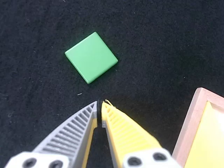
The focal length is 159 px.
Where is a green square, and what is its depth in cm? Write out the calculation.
Location: (91, 57)
Edge pixels: (79, 42), (103, 73)
Size in the image = √((103 − 79)² + (73 − 42)²) = 39 px
True size ≈ 3.5 cm
Distance = focal length × true size ÷ size in the image = 159 × 3.5 ÷ 39 = 14.3 cm
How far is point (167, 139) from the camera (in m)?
0.150
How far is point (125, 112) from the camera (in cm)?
14.8
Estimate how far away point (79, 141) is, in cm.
8.7
